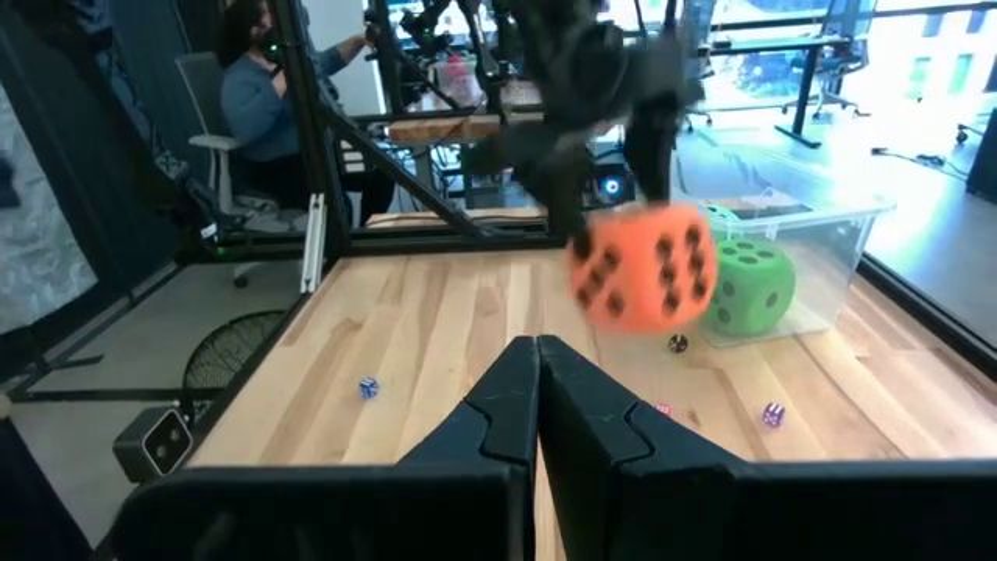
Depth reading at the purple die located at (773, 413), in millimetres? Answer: 428
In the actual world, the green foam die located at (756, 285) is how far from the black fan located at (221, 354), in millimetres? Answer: 1189
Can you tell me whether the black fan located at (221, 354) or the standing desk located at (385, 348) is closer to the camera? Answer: standing desk
